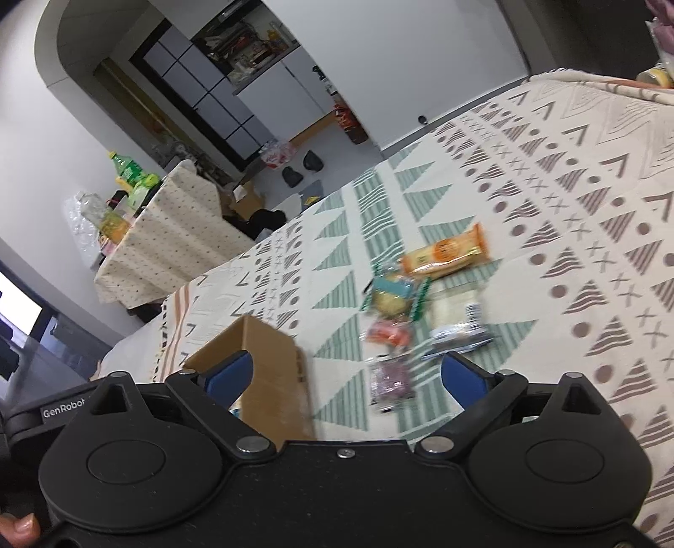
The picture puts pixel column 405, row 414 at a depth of 27cm.
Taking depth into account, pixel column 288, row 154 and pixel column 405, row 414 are 250cm apart.
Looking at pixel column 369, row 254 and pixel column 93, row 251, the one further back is pixel column 93, row 251.
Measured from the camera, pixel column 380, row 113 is 135cm away.
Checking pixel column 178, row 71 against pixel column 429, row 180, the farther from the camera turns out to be pixel column 178, row 71.
